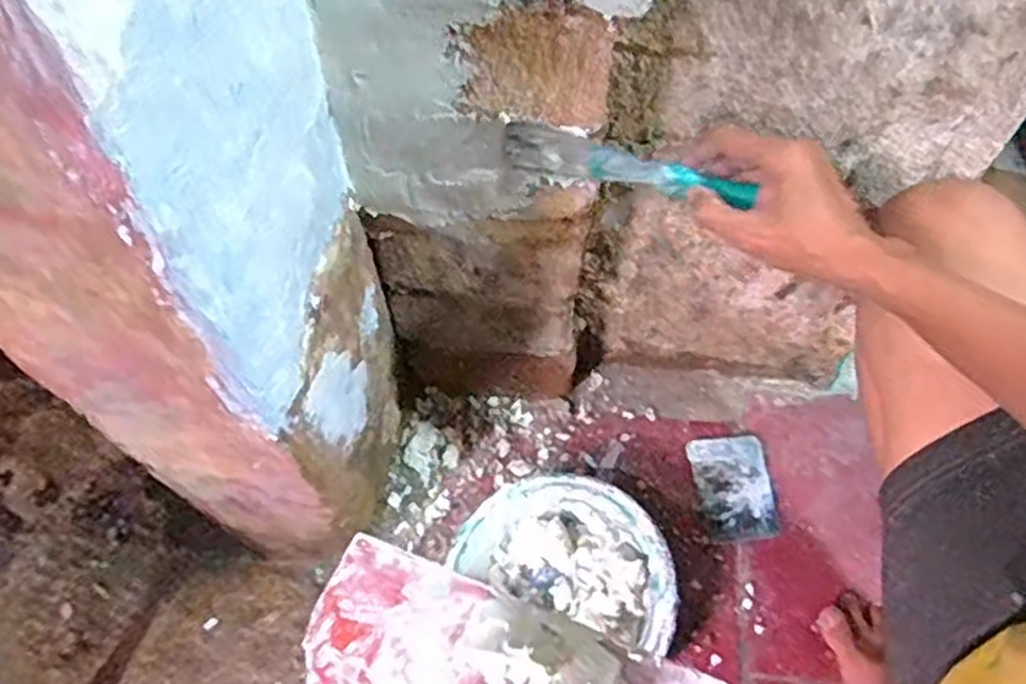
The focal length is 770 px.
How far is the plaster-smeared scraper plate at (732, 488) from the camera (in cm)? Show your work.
Edge pixels: (721, 436), (750, 541)
Actual size parallel to the image plane ≈ 11.0 cm
Size in pixels = √((750 - 721)² + (541 - 436)²) = 109 px
Depth = focal length · actual size / size in pixels = 770 · 11.0 / 109 = 77.7 cm
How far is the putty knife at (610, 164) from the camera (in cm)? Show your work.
Edge pixels: (504, 145), (752, 208)
Actual size parallel to the image plane ≈ 16.7 cm
Size in pixels = √((752 - 504)² + (208 - 145)²) = 256 px
Depth = focal length · actual size / size in pixels = 770 · 16.7 / 256 = 50.2 cm
